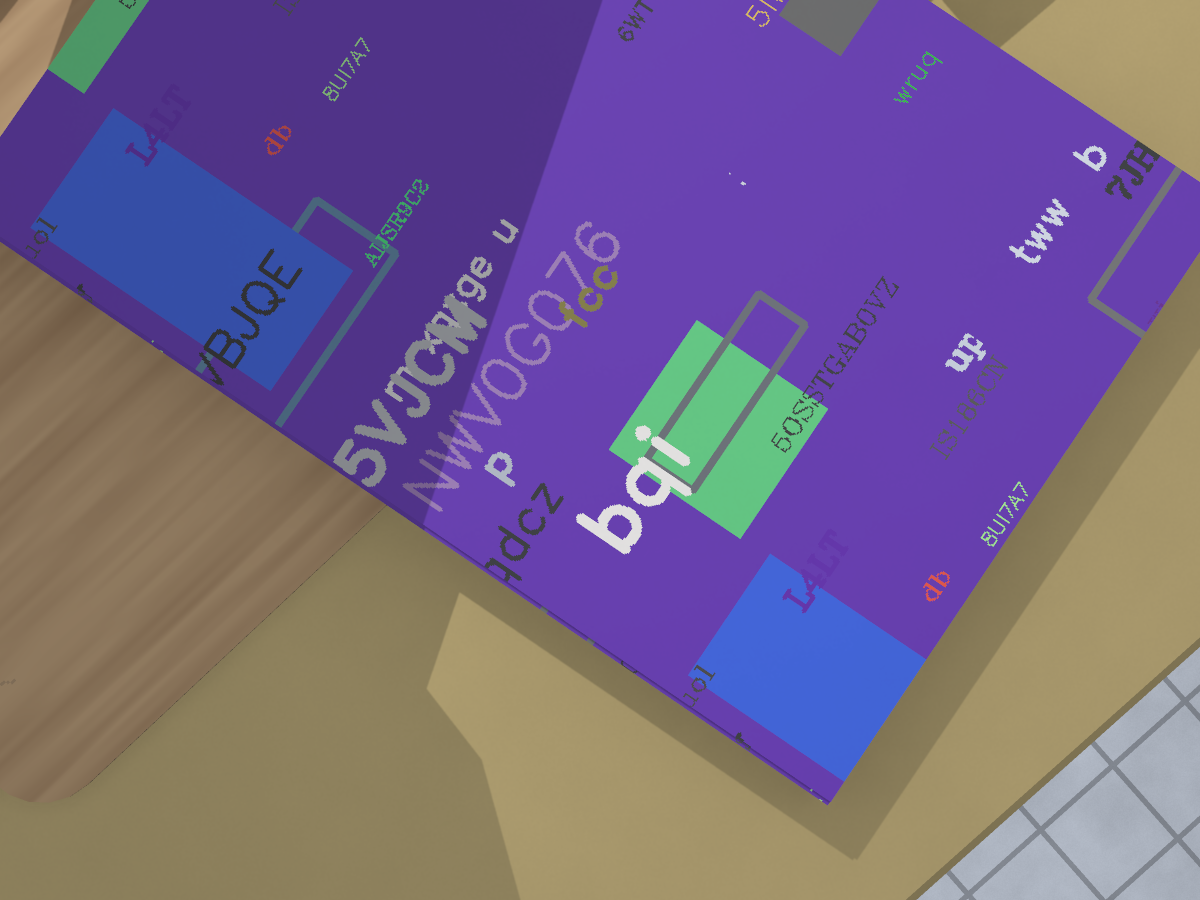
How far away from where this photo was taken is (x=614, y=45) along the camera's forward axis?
1.647 ft

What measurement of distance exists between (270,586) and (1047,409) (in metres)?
0.175

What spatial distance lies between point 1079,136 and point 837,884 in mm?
172

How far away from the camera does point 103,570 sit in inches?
20.27

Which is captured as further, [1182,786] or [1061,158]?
[1182,786]

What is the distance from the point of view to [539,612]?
1.692ft

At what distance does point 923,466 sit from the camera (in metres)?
0.498

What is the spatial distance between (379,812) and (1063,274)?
0.626 ft

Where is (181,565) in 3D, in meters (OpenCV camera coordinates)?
(-0.093, 0.026, 0.515)

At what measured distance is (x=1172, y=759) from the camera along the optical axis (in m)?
1.406

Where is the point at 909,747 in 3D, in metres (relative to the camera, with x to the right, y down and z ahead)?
(0.069, 0.066, 0.514)

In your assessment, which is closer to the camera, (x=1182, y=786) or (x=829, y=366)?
(x=829, y=366)

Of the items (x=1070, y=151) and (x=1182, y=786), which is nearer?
(x=1070, y=151)

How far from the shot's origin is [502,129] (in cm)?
50.1

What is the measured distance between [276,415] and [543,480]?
0.194 ft

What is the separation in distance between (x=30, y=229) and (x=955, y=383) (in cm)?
20.2

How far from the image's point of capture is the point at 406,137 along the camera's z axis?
1.644 feet

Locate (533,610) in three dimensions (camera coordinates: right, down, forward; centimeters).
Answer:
(-1.5, 3.6, 51.6)

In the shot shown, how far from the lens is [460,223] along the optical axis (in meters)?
0.500

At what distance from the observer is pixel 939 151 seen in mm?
501

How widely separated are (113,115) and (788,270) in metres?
0.150
